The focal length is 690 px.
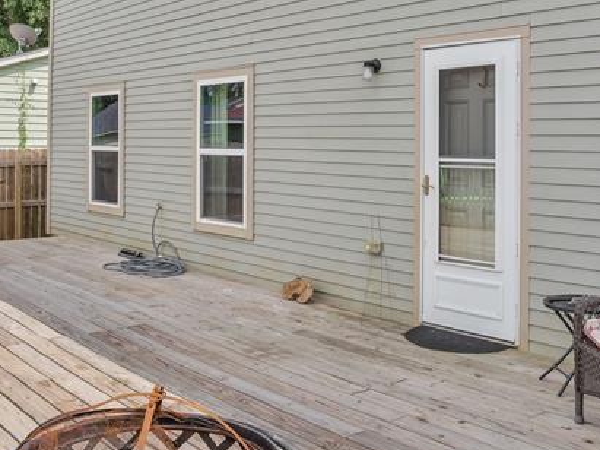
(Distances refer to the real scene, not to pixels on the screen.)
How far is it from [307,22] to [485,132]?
2084 mm

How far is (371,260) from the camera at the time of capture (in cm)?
543

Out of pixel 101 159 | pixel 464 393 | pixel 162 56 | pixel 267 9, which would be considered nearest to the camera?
pixel 464 393

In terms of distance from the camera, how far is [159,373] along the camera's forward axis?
403 centimetres

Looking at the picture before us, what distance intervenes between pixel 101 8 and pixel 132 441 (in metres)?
7.81

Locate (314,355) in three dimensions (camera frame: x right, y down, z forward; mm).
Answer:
(98, 809, 4419)

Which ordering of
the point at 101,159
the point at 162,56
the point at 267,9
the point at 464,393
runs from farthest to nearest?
the point at 101,159
the point at 162,56
the point at 267,9
the point at 464,393

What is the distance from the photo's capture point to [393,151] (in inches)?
204

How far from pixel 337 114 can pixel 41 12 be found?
55.1ft

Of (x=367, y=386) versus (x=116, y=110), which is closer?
(x=367, y=386)

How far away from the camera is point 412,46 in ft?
16.3

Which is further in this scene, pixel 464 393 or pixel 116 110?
pixel 116 110

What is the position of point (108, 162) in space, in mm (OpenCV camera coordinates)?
(-2478, -834, 8968)

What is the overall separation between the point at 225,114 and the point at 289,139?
1.09m

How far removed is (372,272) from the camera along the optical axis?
542cm

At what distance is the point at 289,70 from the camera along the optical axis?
19.9 feet

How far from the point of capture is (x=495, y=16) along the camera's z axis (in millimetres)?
4420

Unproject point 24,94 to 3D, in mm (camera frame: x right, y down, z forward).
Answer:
(-5612, -2703, 13985)

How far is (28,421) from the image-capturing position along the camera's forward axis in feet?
10.8

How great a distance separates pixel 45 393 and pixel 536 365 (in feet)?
9.10

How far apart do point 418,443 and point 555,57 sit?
2481 millimetres

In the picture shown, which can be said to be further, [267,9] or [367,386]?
[267,9]

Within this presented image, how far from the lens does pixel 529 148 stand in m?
4.31
